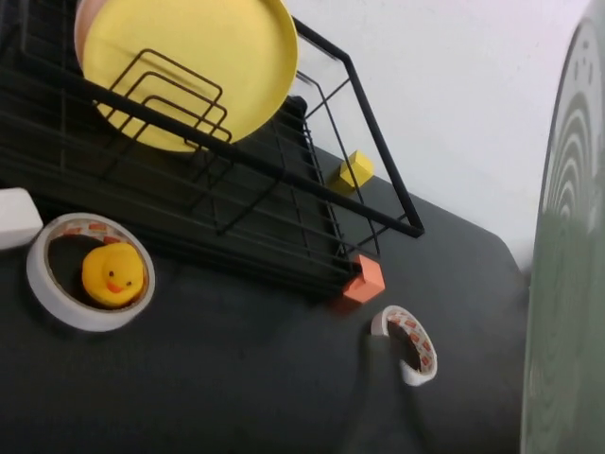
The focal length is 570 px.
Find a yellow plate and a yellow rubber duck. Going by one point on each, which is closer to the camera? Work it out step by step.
Yellow plate: at (238, 43), depth ≈ 55.0 cm
Yellow rubber duck: at (112, 267), depth ≈ 43.7 cm
Depths: 43.7 < 55.0
Closer: yellow rubber duck
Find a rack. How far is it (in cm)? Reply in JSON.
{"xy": [99, 172], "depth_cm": 51.9}
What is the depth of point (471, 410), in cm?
72.8
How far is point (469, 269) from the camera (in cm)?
101.2
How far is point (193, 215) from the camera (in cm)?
57.6
